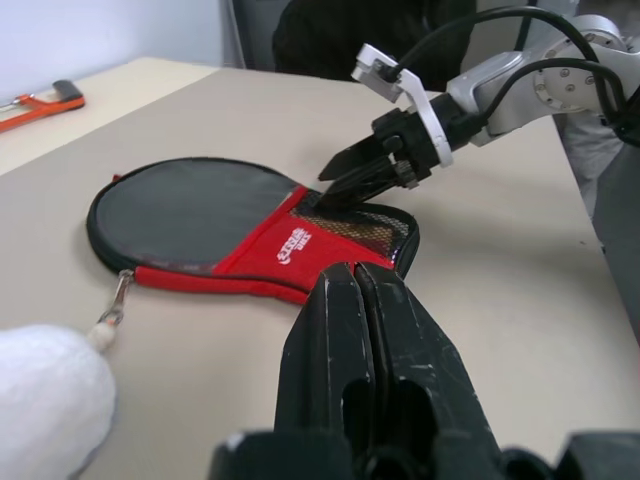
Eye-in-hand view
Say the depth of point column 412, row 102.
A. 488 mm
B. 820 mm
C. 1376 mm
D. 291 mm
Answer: D
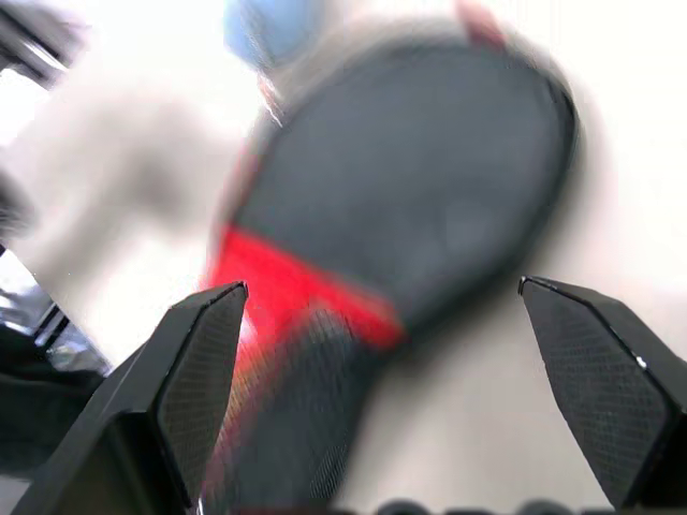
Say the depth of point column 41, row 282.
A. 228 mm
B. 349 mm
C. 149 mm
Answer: B
